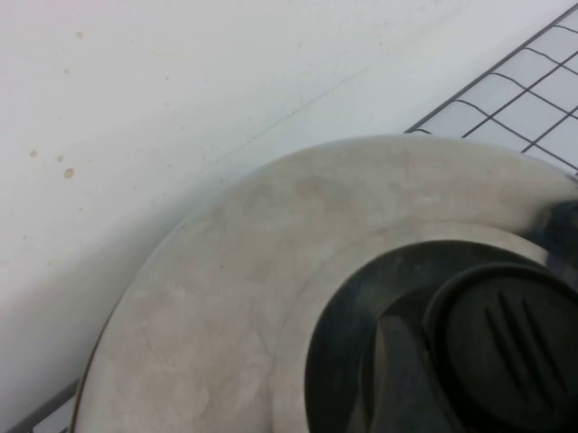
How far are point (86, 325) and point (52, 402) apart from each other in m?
0.049

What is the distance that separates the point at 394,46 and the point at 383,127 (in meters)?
0.085

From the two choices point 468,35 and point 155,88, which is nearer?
point 155,88

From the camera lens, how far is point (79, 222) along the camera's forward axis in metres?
0.291

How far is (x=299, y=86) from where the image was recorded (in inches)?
13.80

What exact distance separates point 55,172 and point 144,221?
69mm

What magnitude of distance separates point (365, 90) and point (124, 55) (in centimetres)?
21.3

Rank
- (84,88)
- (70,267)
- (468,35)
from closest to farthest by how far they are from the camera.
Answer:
(84,88), (70,267), (468,35)

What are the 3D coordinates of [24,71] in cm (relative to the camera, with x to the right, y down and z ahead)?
(-10.5, -6.2, 22.3)

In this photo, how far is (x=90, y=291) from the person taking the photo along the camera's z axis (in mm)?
327

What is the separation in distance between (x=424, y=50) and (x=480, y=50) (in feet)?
0.353

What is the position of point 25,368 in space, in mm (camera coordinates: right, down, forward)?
(-155, 87, 329)

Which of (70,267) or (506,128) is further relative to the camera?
(506,128)

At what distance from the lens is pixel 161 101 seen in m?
0.279

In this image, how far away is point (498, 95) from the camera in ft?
1.865

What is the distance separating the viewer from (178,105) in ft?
0.943

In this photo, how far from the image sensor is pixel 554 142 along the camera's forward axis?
1.681 ft

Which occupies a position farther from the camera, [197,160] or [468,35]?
[468,35]

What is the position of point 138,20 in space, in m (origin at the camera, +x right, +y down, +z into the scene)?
(-0.065, -0.090, 0.242)

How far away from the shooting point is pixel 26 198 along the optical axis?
0.262 meters

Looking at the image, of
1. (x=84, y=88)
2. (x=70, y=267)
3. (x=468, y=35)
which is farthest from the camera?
(x=468, y=35)

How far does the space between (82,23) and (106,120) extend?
0.050m

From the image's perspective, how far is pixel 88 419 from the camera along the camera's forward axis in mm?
174
